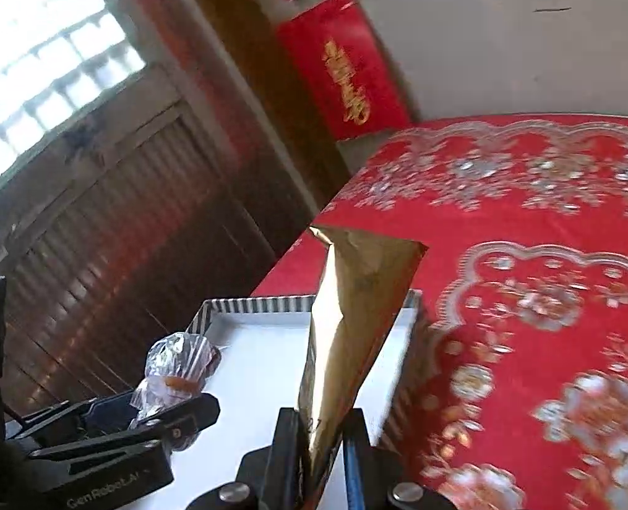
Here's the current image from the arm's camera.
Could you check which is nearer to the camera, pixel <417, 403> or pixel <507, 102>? Pixel <417, 403>
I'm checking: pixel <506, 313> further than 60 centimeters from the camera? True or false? False
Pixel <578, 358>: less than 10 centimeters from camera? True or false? False
